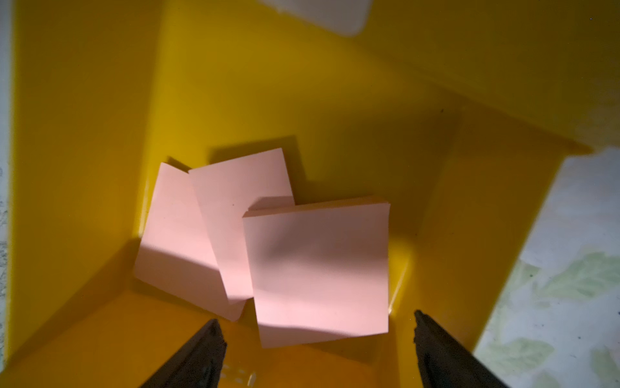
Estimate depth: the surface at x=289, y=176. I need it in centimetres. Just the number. 13.5
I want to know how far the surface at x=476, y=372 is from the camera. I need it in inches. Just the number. 2.5
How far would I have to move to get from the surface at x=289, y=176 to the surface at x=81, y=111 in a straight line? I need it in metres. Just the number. 0.099
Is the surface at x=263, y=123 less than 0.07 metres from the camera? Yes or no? no
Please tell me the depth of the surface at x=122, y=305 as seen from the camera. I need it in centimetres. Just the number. 14.1
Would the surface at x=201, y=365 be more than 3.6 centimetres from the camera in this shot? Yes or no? yes
